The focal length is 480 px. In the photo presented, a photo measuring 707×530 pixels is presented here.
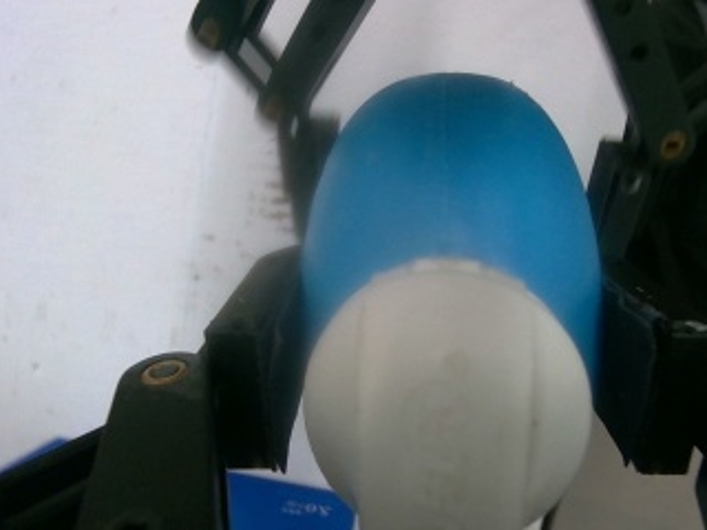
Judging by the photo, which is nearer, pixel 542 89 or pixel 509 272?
pixel 509 272

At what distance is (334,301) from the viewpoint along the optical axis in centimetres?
7.6

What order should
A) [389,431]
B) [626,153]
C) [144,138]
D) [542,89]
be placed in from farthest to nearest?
[144,138] → [542,89] → [626,153] → [389,431]

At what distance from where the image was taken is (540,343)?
59 mm

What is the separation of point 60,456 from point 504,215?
69 millimetres

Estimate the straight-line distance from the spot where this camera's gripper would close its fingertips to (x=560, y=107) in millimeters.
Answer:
285

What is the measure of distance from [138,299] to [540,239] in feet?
1.19

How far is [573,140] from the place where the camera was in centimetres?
33.6

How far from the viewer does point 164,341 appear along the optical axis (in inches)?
14.90

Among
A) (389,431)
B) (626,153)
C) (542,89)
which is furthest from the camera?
(542,89)

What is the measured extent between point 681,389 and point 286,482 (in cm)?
35.7

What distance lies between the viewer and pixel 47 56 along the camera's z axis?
0.37m

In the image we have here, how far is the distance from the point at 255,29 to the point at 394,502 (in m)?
0.12

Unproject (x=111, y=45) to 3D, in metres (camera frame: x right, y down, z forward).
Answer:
(-0.177, -0.162, 0.365)

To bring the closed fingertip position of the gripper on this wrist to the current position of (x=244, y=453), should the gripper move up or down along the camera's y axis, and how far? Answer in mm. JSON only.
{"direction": "down", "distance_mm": 22}

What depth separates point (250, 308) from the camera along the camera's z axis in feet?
0.25

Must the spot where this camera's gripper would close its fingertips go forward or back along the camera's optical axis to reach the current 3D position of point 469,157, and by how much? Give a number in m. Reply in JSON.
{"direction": "back", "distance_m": 0.040}

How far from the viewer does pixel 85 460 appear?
67mm

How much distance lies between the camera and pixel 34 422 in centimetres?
39.6

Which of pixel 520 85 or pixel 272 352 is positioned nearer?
pixel 272 352

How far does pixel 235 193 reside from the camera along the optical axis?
1.193ft

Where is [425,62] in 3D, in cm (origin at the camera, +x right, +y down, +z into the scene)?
(5.2, -14.6, 34.2)

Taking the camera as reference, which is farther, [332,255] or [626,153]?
[626,153]

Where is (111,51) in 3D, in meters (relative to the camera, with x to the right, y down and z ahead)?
(-0.177, -0.157, 0.365)

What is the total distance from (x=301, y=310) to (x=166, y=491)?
1.49 inches

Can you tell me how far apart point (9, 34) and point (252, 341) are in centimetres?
42.5

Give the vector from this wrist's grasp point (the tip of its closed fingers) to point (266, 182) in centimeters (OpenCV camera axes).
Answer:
(-8.2, -6.9, 24.8)
